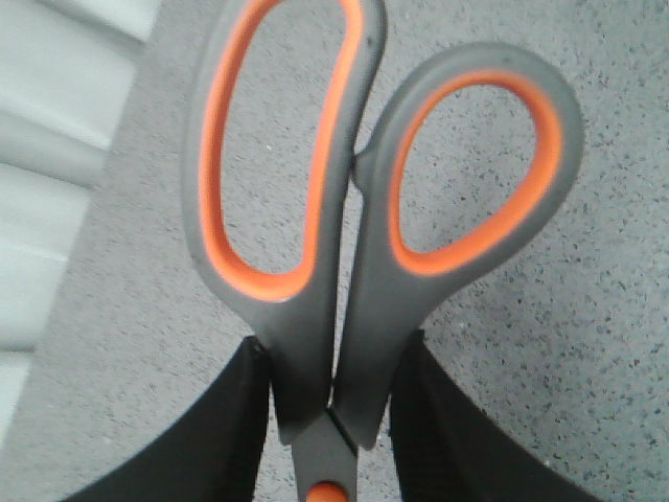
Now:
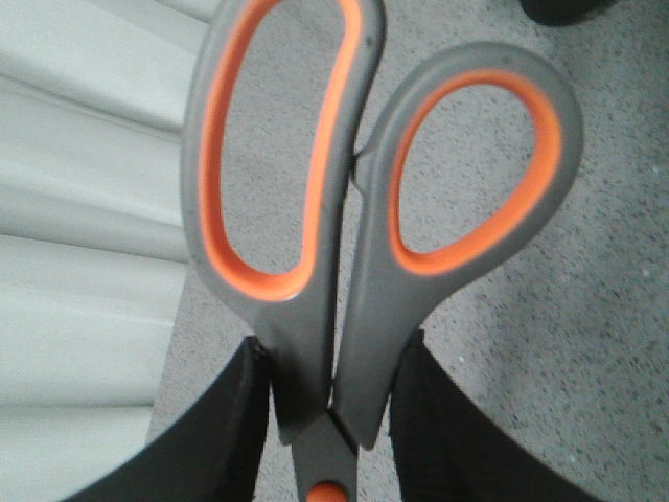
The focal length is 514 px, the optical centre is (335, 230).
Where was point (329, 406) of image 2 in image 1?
moved
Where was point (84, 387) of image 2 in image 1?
out of view
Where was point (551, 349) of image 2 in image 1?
[536, 339]
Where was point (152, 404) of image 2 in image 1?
[30, 349]
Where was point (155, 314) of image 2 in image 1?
[45, 244]
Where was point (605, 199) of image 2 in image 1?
[622, 176]
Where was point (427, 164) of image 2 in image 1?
hidden
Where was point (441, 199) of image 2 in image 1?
[423, 152]
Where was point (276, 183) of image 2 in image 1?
hidden
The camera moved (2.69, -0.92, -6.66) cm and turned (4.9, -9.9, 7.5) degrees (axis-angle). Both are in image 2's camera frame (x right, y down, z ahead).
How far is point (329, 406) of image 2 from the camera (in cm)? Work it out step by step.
In image 1: it moved, so can't triangulate
Estimated depth ≈ 11.1 cm
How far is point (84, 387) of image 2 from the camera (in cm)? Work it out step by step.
In image 1: out of view, so can't triangulate
Estimated depth ≈ 54.3 cm
